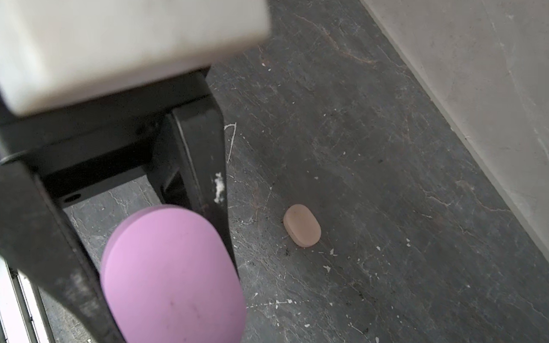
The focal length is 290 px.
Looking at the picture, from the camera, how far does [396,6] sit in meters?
0.636

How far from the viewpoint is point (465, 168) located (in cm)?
55.0

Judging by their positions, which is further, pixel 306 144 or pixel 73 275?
pixel 306 144

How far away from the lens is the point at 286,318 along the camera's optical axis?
37.5 cm

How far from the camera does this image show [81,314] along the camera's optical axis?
0.078m

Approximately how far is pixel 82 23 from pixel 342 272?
16.94 inches

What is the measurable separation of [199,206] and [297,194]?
352 millimetres

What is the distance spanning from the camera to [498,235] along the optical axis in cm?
51.2

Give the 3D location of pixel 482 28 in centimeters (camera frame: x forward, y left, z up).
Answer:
(52.7, -33.2, 21.0)

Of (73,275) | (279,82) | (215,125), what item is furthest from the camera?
(279,82)

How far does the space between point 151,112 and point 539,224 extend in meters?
0.677

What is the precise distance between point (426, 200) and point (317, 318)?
0.877ft

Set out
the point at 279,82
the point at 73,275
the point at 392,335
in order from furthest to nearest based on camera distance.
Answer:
the point at 279,82 > the point at 392,335 > the point at 73,275

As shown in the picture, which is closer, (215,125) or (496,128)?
(215,125)

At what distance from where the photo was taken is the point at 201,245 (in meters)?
0.092

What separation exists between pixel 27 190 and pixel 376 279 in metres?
0.442

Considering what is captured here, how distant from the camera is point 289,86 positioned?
531mm

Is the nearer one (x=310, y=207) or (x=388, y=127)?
(x=310, y=207)

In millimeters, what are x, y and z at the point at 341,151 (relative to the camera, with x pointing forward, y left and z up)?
(503, -109, 28)

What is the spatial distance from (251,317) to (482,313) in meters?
0.358

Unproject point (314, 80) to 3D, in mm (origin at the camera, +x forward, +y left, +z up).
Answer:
(550, -68, 151)

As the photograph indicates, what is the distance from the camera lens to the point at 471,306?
450mm

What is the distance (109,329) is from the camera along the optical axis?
3.17 inches
